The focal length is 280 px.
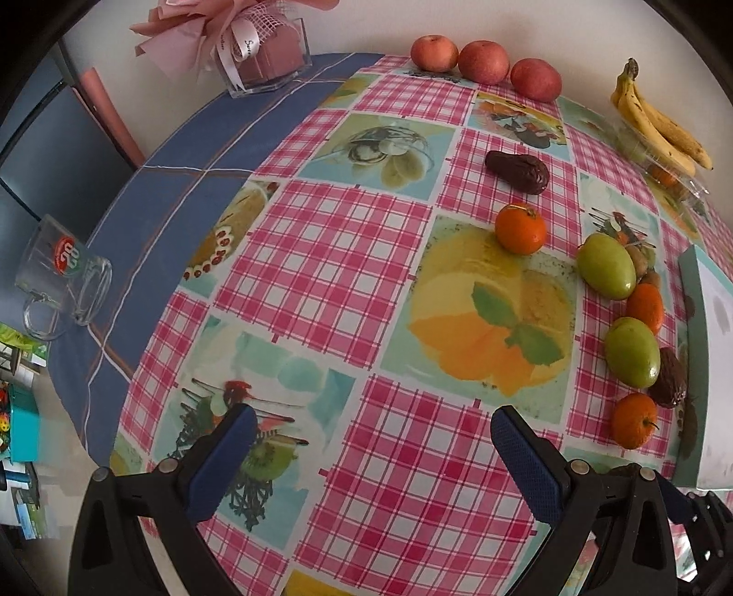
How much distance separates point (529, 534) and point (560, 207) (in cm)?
24.3

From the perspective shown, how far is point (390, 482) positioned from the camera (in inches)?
5.19

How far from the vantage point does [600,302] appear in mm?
155

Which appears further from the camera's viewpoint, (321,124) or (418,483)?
(321,124)

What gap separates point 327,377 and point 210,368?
0.08m

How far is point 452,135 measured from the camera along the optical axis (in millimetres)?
218

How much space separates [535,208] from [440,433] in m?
0.18

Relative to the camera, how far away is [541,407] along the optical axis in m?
0.14

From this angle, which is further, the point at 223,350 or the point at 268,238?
the point at 268,238

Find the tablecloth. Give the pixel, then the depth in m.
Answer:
(321, 256), 0.183 m

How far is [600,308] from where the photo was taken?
153 millimetres

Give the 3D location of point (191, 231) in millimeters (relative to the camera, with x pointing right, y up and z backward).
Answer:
(-164, 83, -208)

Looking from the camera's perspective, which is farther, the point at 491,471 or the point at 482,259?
the point at 482,259

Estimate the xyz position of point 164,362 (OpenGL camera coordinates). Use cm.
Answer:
(-15.4, -3.0, -16.6)

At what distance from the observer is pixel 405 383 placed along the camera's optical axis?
0.494ft

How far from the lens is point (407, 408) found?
0.15m

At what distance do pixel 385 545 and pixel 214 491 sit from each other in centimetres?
10.3

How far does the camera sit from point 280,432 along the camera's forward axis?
0.15 metres
